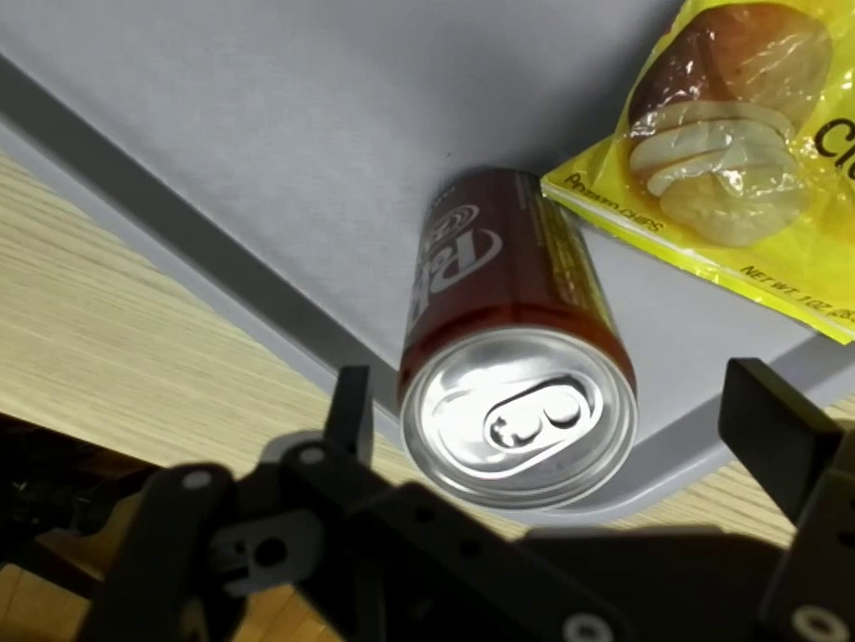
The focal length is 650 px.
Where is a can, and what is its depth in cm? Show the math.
Pixel: (516, 393)
Edge pixels: (405, 339), (619, 339)
Size in pixels = 619 - 405 = 214 px
True size ≈ 4.9 cm
Depth = focal length * true size / size in pixels = 650 * 4.9 / 214 = 14.9 cm
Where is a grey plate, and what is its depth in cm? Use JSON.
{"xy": [302, 110], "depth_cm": 21.8}
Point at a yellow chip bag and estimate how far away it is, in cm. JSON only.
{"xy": [785, 163], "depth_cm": 16.9}
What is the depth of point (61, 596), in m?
1.57
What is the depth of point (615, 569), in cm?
8.6
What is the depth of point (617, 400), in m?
0.14
